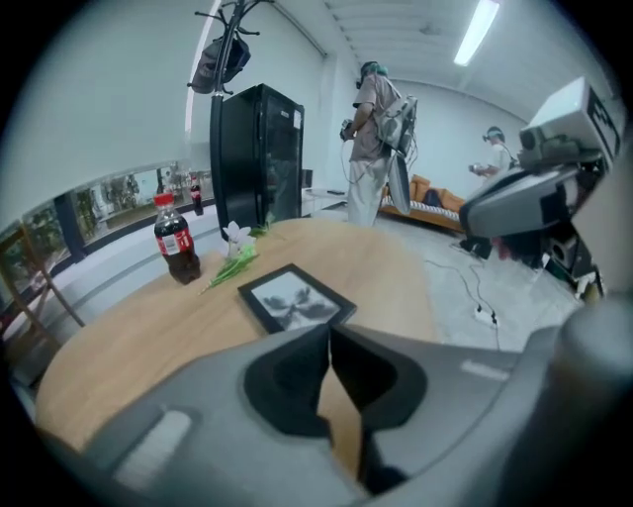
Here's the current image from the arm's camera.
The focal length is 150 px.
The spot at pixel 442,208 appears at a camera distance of 76.9 in.
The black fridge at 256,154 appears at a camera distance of 22.5 in.
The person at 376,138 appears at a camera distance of 31.8 in.
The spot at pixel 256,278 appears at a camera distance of 10.0 in.
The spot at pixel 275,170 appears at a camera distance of 27.3 in.
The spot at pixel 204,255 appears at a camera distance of 11.5 in.
